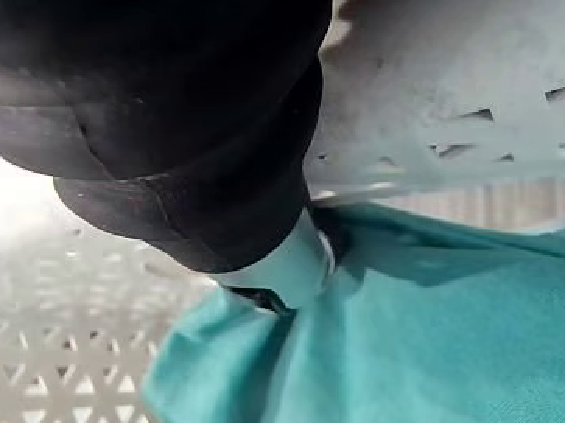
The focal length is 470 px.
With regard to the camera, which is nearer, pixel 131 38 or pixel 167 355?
pixel 131 38

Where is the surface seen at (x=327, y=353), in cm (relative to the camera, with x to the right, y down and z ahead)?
(1.2, 3.5, 12.1)

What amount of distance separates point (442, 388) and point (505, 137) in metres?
0.06

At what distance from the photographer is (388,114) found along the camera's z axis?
71 mm

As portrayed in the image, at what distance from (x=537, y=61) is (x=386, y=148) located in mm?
27

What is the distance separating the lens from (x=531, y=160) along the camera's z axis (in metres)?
0.07

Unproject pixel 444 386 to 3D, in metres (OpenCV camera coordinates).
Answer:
(0.035, 0.037, 0.102)

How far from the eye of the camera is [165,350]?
0.476 feet

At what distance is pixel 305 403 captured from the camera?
12.3 cm

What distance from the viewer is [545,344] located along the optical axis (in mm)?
92

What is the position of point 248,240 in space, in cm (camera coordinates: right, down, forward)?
(-0.5, 0.4, 7.4)

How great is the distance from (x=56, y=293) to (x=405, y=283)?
0.12 m

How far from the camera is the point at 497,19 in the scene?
58mm

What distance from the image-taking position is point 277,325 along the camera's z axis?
12.8 cm

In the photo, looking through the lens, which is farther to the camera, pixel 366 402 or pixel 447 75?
pixel 366 402

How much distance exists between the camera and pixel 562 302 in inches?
3.60

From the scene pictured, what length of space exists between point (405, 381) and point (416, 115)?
0.216ft

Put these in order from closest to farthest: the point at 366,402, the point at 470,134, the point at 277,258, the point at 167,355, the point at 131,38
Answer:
the point at 131,38 → the point at 470,134 → the point at 277,258 → the point at 366,402 → the point at 167,355

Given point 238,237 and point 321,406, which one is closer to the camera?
point 238,237

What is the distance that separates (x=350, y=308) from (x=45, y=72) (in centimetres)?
9.0

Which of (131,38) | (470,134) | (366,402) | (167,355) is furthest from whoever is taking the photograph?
(167,355)

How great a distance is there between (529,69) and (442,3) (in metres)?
0.01

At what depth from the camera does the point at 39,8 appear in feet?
0.14
